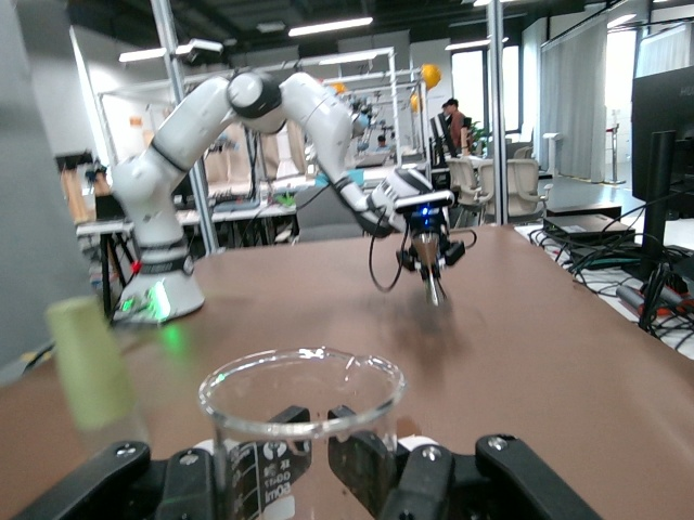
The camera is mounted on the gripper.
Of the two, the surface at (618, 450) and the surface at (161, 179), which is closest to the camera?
surface at (618, 450)
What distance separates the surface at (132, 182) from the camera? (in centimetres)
91.3
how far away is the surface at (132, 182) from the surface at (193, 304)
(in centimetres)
33.4
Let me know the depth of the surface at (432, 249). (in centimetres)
81.1
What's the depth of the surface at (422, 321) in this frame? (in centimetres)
87.5
